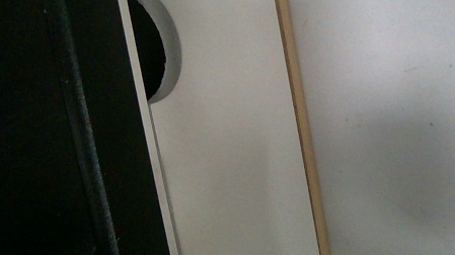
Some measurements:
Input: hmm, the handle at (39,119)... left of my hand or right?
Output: Left, no doubt.
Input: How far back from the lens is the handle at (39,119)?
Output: Approximately 8.0 cm.
